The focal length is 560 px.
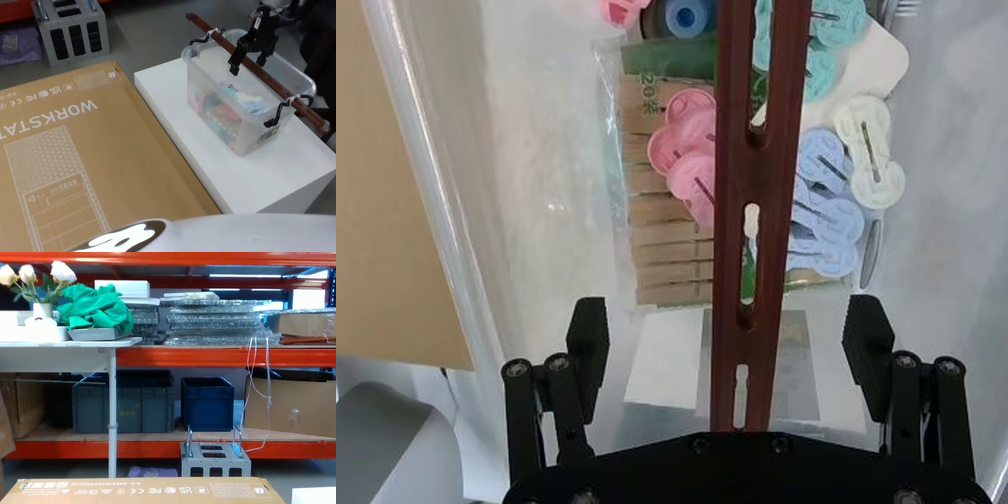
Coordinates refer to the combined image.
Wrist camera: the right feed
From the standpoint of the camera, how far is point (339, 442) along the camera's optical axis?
0.51 m

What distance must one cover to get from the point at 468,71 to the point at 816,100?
0.20 meters

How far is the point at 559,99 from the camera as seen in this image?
32.8 centimetres

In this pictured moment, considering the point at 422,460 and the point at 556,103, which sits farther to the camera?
the point at 422,460

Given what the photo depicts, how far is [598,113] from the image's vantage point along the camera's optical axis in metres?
0.33

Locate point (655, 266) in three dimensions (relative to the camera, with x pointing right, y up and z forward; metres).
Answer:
(-0.010, -0.009, 0.335)

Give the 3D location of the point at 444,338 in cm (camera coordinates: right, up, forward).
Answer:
(-19.0, -7.3, 46.8)

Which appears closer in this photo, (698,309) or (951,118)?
(951,118)

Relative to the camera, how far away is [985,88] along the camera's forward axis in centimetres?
27.5

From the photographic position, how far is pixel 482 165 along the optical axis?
1.196 ft

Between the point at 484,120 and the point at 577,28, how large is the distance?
0.09 meters

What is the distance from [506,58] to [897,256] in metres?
0.26

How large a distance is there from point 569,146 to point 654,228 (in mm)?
76

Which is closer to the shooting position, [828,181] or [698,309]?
[828,181]

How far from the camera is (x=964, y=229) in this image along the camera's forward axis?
32.0cm

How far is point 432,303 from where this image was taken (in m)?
0.45

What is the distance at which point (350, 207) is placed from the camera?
1.343 feet
